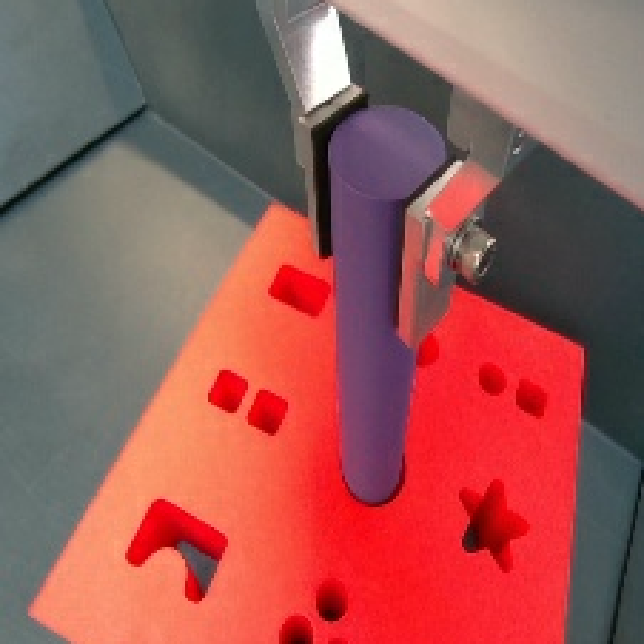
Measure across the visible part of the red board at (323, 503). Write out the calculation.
True size ≈ 22.8 cm
Endpoints: (143, 419), (564, 616)
Size in pixels = √((564 − 143)² + (616 − 419)²) = 465 px
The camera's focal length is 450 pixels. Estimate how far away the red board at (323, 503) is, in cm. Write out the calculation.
Depth = focal length × true size ÷ size in pixels = 450 × 22.8 ÷ 465 = 22.1 cm
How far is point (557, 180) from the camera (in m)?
0.27
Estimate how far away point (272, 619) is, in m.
0.20
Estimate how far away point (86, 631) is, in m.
0.19
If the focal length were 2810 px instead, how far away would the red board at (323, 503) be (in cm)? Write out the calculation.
Depth = focal length × true size ÷ size in pixels = 2810 × 22.8 ÷ 465 = 137.8 cm
